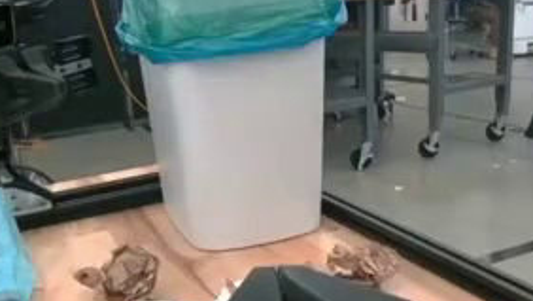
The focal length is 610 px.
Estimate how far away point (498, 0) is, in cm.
363.8
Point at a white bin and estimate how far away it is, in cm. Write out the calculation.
Position in the image: (237, 105)
Opposite edges: (233, 58), (251, 244)
Apparent size = sqrt((251 - 233)^2 + (244 - 58)^2) = 187 px
Physical size: about 18.6 cm
Distance from the camera = focal length * physical size / apparent size = 610 * 18.6 / 187 = 60.7 cm
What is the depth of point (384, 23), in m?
3.66
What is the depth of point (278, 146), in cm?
58.7
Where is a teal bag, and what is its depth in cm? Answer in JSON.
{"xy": [223, 0], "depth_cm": 53.0}
